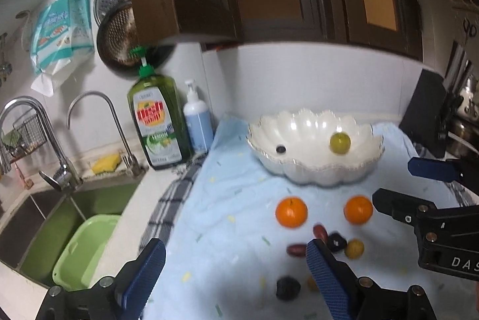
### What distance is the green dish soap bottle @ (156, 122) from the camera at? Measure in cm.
40.1 cm

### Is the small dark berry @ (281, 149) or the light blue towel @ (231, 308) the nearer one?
the light blue towel

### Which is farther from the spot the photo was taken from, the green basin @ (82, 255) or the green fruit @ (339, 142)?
the green basin

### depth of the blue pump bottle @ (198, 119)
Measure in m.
0.442 m

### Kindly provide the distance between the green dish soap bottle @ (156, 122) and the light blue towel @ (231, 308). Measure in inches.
14.8 in

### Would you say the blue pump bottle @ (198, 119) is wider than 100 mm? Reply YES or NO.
NO

